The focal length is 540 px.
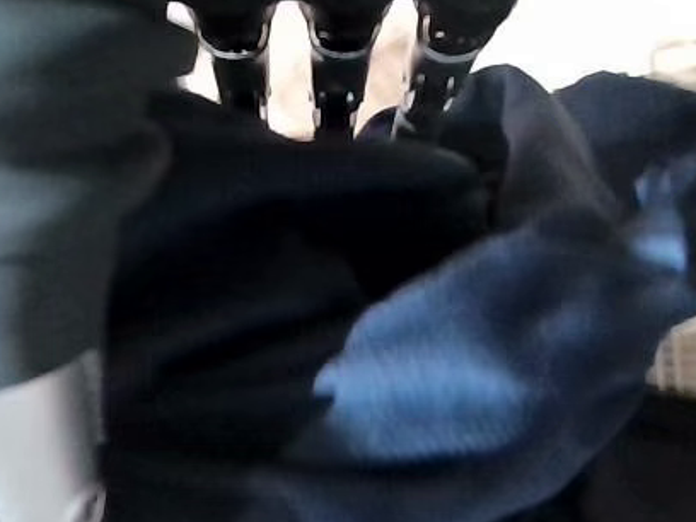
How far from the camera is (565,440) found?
0.123 meters

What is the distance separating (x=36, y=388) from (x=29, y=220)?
0.024 meters

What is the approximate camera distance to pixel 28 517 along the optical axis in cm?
7.0

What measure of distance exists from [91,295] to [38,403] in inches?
0.62

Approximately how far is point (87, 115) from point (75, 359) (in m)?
0.032

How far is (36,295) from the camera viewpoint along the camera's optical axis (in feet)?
0.193

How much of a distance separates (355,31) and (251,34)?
2.2 cm

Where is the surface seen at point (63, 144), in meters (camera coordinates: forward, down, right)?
(0.054, -0.012, -0.030)

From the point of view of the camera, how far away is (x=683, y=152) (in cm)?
17.4

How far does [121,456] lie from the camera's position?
9.2 centimetres

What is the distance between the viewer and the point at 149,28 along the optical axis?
0.186 ft

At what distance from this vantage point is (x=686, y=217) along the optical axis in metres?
0.157

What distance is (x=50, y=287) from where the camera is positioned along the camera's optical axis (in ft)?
0.196

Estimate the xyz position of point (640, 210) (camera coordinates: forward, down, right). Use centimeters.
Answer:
(15.6, -1.2, 7.5)

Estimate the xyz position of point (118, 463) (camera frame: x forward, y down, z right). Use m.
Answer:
(0.091, 0.037, -0.042)

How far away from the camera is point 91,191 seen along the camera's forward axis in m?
0.058
